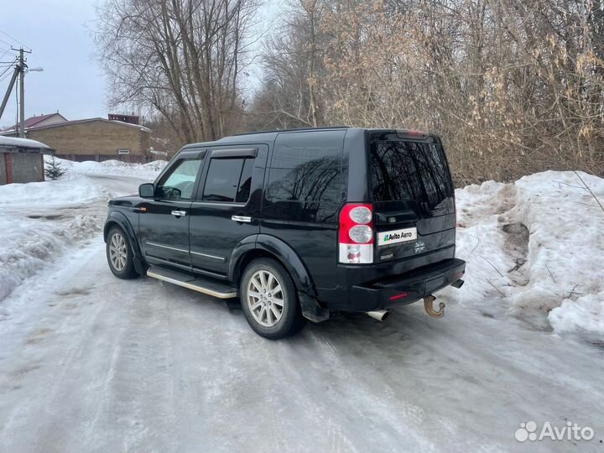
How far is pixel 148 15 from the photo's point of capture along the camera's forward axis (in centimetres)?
2352

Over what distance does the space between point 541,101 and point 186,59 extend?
829 inches

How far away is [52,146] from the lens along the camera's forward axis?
58.4 m

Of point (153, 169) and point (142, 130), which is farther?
point (142, 130)

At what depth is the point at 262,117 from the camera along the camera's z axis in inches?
1303

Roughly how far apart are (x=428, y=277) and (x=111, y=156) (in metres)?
62.1

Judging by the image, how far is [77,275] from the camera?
6.82 metres

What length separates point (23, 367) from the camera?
381 centimetres

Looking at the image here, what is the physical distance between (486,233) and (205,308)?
4.35 meters

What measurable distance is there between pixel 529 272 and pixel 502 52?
528 centimetres

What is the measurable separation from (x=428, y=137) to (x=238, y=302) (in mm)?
2852

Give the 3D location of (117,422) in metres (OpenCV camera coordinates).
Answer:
(-1.25, 1.32, 3.03)

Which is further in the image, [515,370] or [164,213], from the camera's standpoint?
[164,213]

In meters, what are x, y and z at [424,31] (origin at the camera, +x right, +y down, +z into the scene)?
(2.89, -4.58, 10.52)

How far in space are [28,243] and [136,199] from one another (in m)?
2.55

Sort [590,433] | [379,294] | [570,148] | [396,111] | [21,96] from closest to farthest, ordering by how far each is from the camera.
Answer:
[590,433], [379,294], [570,148], [396,111], [21,96]

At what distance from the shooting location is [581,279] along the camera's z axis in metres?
5.21

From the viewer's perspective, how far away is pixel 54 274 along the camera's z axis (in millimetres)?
6820

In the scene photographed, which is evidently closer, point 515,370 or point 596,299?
point 515,370

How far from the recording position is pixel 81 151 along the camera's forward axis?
197ft

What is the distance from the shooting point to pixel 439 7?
10.6 m

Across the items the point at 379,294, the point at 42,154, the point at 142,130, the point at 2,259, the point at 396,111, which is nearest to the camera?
the point at 379,294

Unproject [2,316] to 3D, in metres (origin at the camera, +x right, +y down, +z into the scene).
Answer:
(-3.33, 1.00, 4.98)
